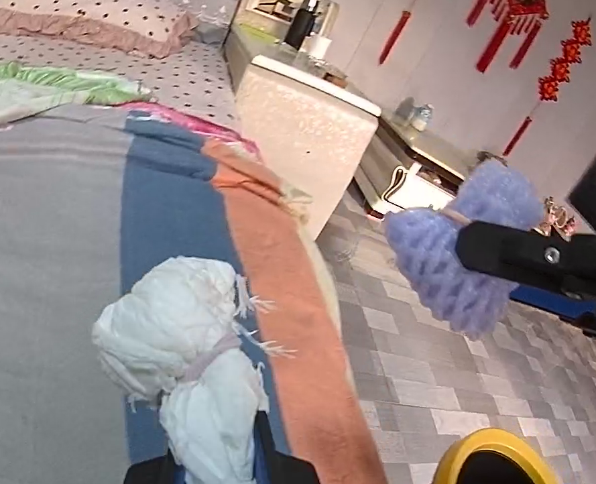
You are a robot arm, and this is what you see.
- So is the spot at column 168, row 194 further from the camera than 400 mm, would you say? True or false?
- True.
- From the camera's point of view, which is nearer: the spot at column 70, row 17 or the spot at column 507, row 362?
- The spot at column 70, row 17.
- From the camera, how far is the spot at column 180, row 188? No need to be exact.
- 533 mm.
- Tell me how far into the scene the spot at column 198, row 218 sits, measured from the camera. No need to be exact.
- 493 mm.
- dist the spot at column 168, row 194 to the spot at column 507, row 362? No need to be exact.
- 1866 mm.
